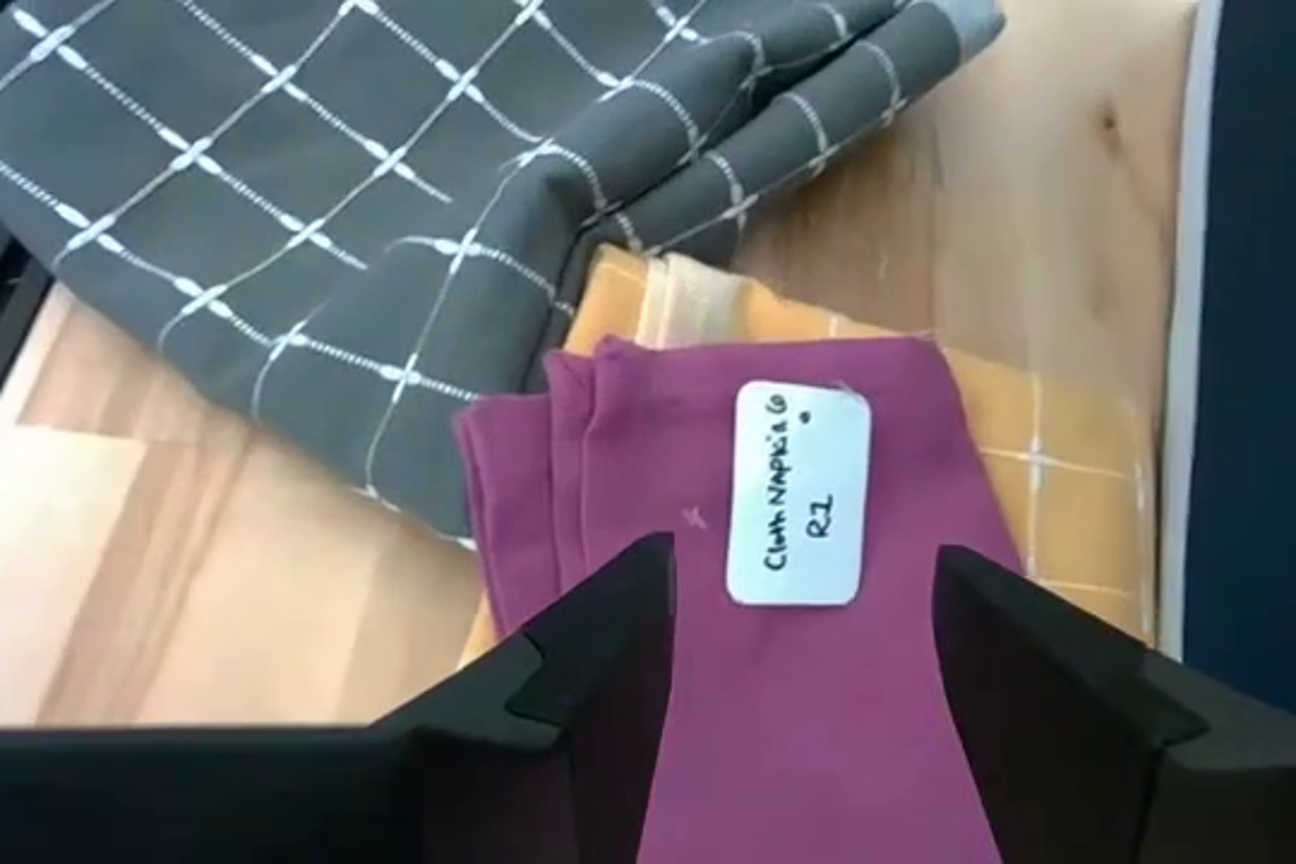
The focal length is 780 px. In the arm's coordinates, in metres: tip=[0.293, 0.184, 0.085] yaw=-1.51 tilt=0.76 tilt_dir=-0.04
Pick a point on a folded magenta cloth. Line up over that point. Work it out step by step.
Folded magenta cloth: at (802, 697)
Where the gripper would land: (748, 642)
Gap right in the picture: about 0.013 m
Gap up in the picture: about -0.011 m
Picture right, in the arm's axes = (cos(yaw), sin(yaw)) = (cos(-1.51), sin(-1.51)) = (0.061, -0.998)
Picture up, in the arm's axes = (-sin(yaw), cos(yaw)) = (0.998, 0.061)
Move = gap right * picture right + gap up * picture up = 0.013 * (0.061, -0.998) + (-0.011) * (0.998, 0.061) = (-0.010, -0.014) m
New position = tip + move = (0.293, 0.184) + (-0.010, -0.014) = (0.283, 0.170) m
Length of the move = sqrt((-0.010)^2 + (-0.014)^2) = 0.017 m
Already lined up (within 0.02 m)? 0.017 < 0.02, so yes
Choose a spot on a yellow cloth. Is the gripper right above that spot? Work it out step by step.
Yellow cloth: at (1057, 457)
Where the gripper would land: (748, 642)
Gap right in the picture: about 0.094 m
Gap up in the picture: about 0.058 m
Picture right, in the arm's axes = (cos(yaw), sin(yaw)) = (cos(-1.51), sin(-1.51)) = (0.061, -0.998)
Picture up, in the arm's axes = (-sin(yaw), cos(yaw)) = (0.998, 0.061)
Move = gap right * picture right + gap up * picture up = 0.094 * (0.061, -0.998) + 0.058 * (0.998, 0.061) = (0.064, -0.090) m
New position = tip + move = (0.293, 0.184) + (0.064, -0.090) = (0.357, 0.094) m
Length of the move = sqrt(0.064^2 + (-0.090)^2) = 0.110 m
Lined up (within 0.02 m)? 0.110 >= 0.02, so no
